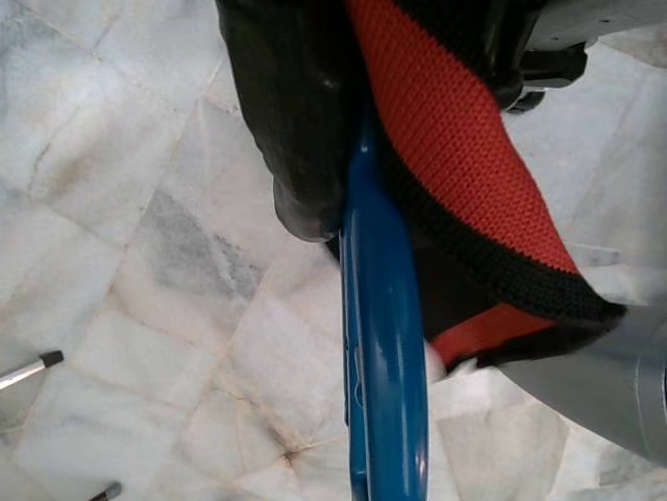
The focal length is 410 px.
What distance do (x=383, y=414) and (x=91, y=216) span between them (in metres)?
0.854

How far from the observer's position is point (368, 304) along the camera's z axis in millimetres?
62

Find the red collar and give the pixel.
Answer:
(460, 158)

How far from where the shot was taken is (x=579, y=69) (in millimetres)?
382

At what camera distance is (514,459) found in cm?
89.2

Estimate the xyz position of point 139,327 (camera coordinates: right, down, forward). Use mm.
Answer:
(-385, 138, 814)

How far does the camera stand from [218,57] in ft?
2.359

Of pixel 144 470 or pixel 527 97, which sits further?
pixel 144 470

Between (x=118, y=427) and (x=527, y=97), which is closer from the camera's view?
(x=527, y=97)

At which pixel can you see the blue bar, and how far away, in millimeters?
(385, 344), 60 millimeters

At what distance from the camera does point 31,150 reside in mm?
749

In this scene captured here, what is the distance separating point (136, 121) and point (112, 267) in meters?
0.278

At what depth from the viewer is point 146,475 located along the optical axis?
34.72 inches

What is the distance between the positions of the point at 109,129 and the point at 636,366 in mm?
826

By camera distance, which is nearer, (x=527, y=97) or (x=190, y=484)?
(x=527, y=97)

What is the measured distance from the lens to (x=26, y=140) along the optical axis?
0.746 meters

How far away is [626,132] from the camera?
0.760 meters

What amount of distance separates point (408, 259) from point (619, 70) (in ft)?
3.000

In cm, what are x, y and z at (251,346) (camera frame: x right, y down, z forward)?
(-16.3, 17.6, 82.4)
